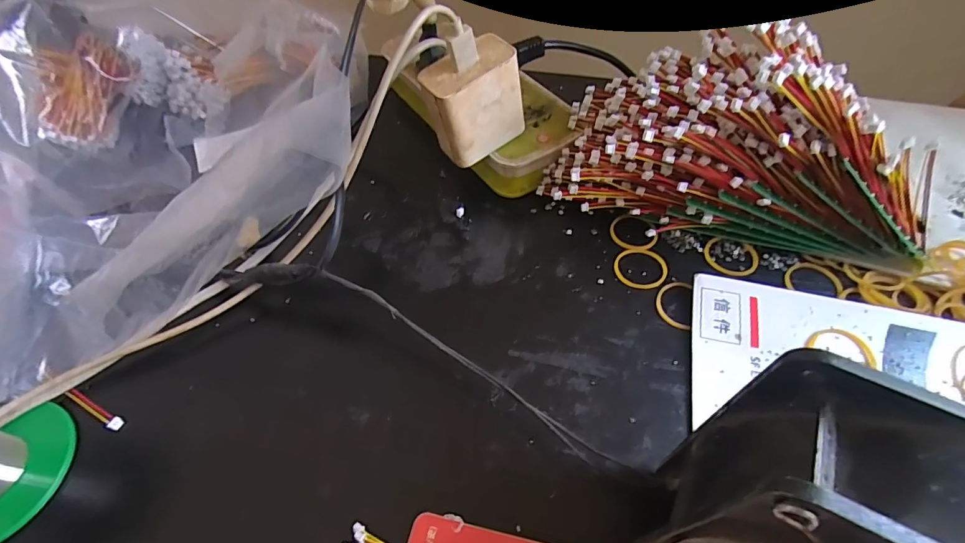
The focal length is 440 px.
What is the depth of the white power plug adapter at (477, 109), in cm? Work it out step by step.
Edge pixels: (431, 123), (519, 76)
True span ≈ 6.1 cm
Span in the image = √((519 − 431)² + (123 − 76)²) = 100 px
Depth = focal length × true span / span in the image = 440 × 6.1 / 100 = 26.8 cm
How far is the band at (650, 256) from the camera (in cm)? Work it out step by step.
Edge pixels: (612, 269), (668, 269)
True span ≈ 3.3 cm
Span in the image = 668 − 612 = 56 px
Depth = focal length × true span / span in the image = 440 × 3.3 / 56 = 25.9 cm
